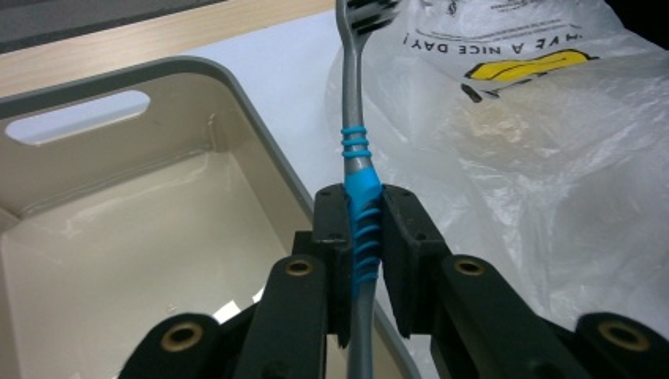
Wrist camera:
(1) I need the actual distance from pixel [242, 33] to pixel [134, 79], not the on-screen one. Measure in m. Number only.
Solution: 0.213
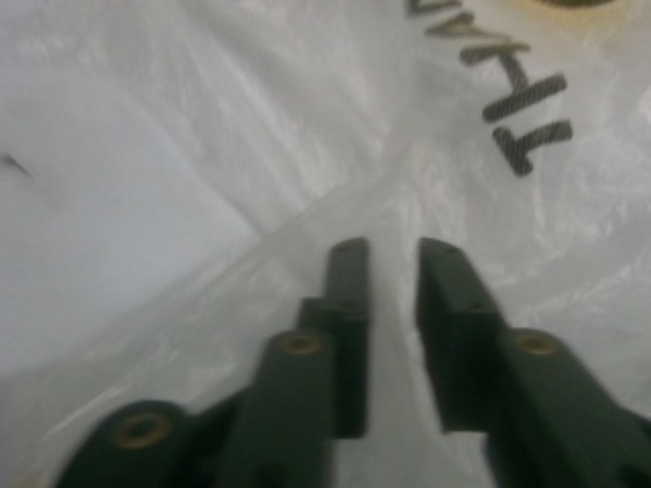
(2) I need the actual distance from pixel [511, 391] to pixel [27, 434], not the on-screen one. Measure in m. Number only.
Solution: 0.094
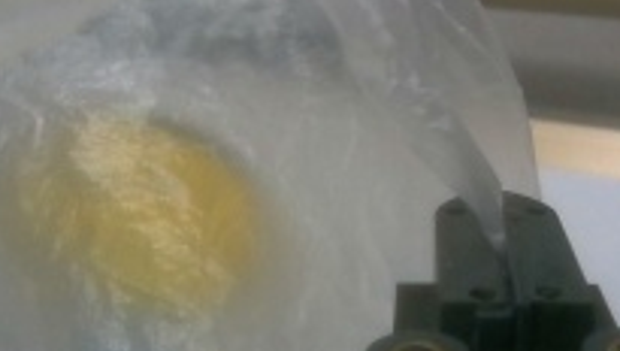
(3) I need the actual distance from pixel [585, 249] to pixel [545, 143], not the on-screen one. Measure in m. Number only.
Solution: 0.137
